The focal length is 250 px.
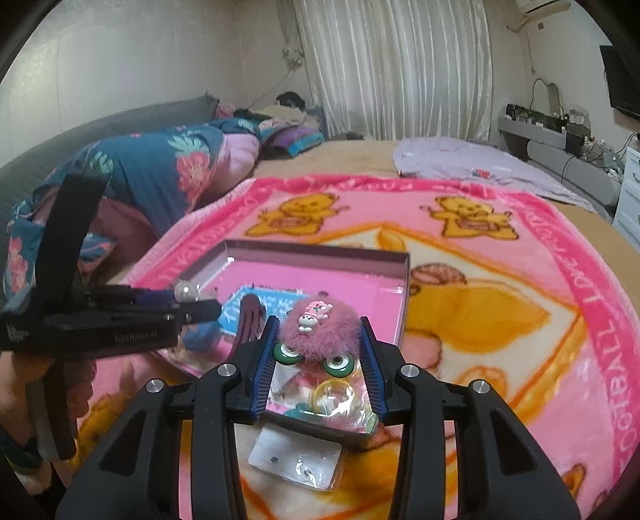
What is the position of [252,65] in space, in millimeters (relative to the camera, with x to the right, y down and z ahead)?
(-751, -2290, 2081)

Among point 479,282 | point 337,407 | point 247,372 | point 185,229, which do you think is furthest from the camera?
point 185,229

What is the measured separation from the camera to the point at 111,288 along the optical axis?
15.8cm

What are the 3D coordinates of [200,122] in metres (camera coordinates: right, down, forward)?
(-0.916, -1.098, 1.536)

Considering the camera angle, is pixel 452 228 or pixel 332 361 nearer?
pixel 332 361

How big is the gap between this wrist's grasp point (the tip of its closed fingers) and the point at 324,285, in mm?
190

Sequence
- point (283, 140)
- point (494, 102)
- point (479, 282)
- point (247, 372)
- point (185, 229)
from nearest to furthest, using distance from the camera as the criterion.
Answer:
point (247, 372), point (479, 282), point (185, 229), point (283, 140), point (494, 102)

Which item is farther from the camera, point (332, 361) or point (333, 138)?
point (333, 138)

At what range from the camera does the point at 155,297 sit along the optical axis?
0.592 feet

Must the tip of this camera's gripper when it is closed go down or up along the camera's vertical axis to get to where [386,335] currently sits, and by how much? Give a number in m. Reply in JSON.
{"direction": "down", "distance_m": 0.038}

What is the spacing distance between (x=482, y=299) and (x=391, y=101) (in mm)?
2537

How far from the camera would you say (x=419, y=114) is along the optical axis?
6.732 ft

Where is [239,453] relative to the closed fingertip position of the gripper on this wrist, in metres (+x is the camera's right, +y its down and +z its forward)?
(-0.064, 0.118, 0.018)

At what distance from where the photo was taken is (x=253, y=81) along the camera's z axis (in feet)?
7.250

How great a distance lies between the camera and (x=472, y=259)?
1.044 ft

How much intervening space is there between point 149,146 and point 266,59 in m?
2.576

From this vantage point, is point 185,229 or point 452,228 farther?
point 185,229

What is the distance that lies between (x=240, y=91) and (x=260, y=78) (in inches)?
11.80

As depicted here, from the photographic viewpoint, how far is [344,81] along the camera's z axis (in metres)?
2.058

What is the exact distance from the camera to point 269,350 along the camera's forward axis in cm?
9.4

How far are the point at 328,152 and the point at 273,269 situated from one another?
1017 mm

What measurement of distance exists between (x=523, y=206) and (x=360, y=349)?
624mm

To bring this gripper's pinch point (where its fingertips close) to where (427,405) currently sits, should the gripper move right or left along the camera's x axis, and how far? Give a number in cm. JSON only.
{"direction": "right", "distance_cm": 3.0}

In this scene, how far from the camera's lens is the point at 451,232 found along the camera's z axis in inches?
15.23

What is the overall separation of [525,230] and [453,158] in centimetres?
64.1

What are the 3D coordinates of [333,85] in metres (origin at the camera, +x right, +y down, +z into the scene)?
(0.173, -1.890, 2.108)

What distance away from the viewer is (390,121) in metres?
2.182
